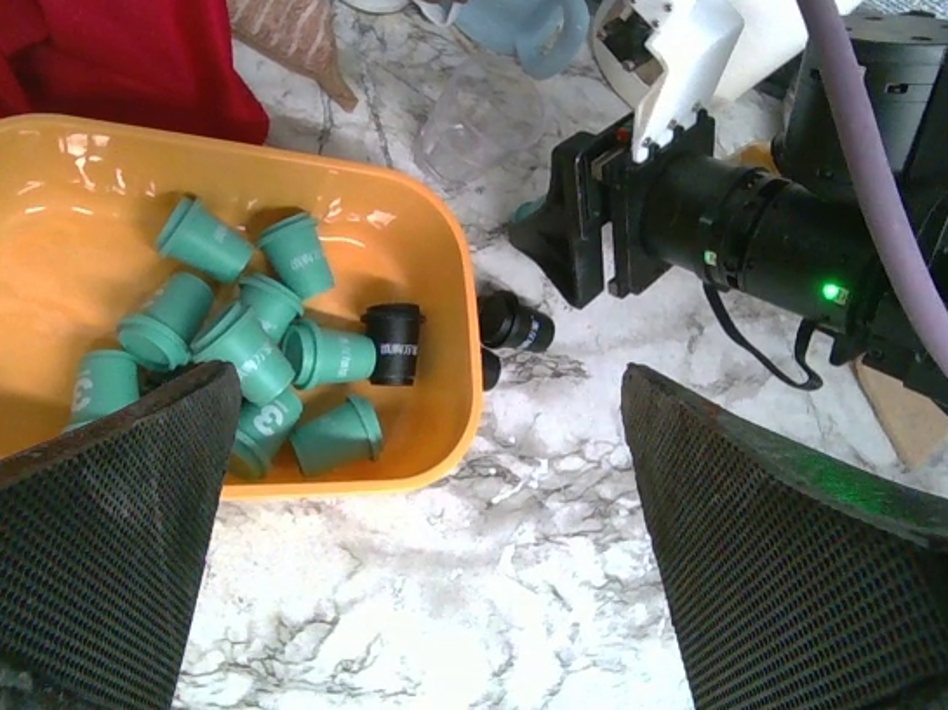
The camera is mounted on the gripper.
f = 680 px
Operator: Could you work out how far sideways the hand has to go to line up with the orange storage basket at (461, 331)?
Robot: That's 2.0 cm to the right.
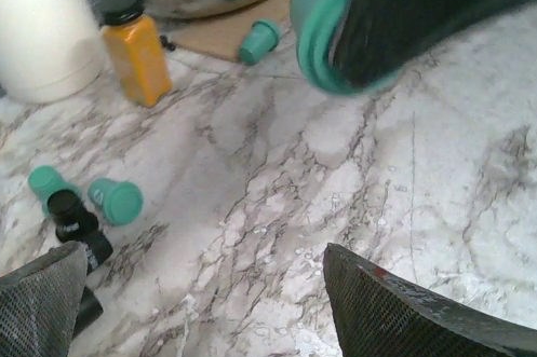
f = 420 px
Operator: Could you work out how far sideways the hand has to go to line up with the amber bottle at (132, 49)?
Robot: That's 6.4 cm to the left.
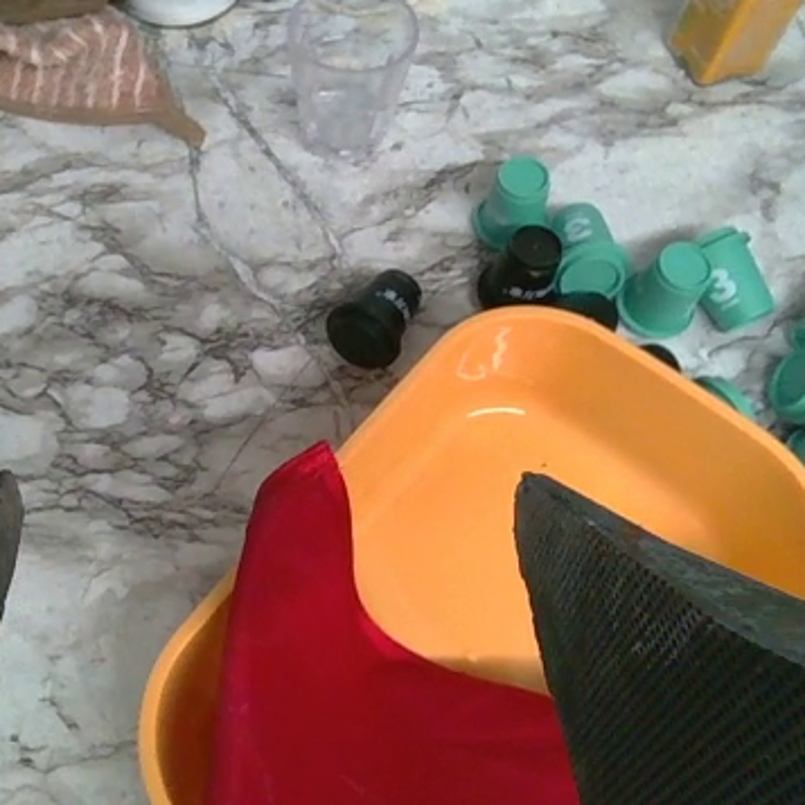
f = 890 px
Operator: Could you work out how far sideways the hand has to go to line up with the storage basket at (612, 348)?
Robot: That's 14.0 cm to the right.
